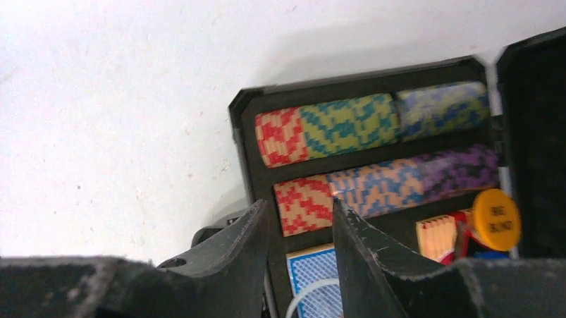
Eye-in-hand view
[request] State the lateral offset of the case at (542,134) with respect to the gripper tips. I need it in inches. A rough figure will do. Number only. Positive means right.
[reply] +7
[request] How far in the gripper's pointing direction does the case at (542,134) lie beyond the fingertips in inches? A rough figure will do. Number only.
[reply] 3
